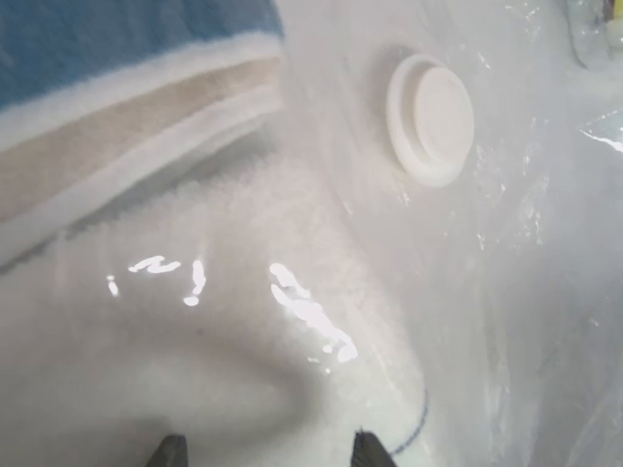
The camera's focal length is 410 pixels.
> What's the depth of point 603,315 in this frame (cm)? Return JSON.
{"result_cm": 32.4}
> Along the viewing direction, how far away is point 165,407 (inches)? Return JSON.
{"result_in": 3.9}
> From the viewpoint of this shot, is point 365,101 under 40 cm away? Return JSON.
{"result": true}
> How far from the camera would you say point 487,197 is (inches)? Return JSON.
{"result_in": 9.5}
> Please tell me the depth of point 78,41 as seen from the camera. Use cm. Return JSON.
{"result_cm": 6.8}
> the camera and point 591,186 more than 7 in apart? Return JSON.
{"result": true}
